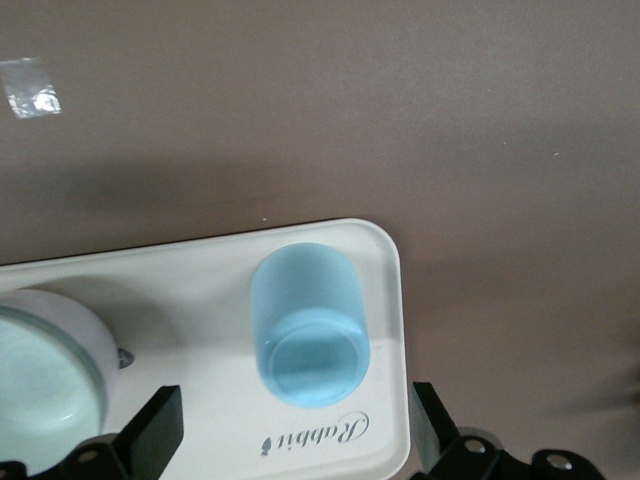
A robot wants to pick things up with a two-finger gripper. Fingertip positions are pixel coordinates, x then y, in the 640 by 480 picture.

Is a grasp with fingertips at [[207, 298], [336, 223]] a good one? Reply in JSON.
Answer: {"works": false, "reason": "misses"}

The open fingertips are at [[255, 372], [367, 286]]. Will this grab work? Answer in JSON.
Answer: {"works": true}

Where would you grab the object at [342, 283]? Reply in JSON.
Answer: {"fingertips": [[235, 337], [379, 306]]}

